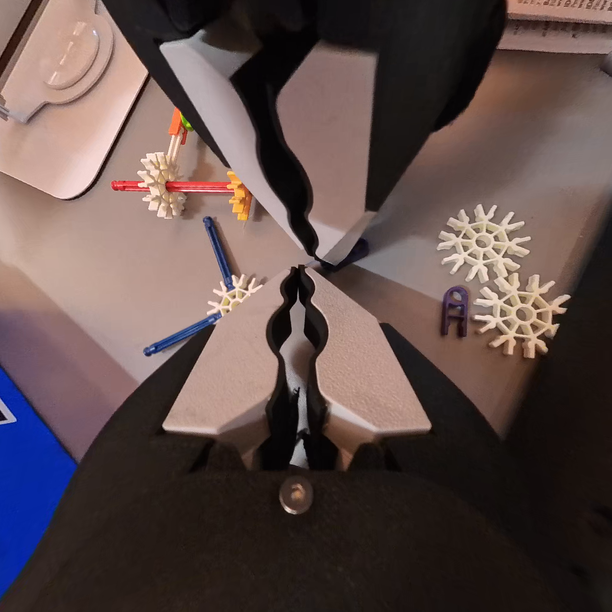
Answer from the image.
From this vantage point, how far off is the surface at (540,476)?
Somewhere near 0.108 m.
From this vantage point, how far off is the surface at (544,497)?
Somewhere near 0.106 m.
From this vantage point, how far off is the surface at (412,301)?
Somewhere near 0.144 m.
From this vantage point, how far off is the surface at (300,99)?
Somewhere near 0.063 m.
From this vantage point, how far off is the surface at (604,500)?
Somewhere near 0.099 m.
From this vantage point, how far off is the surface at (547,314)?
Somewhere near 0.126 m.
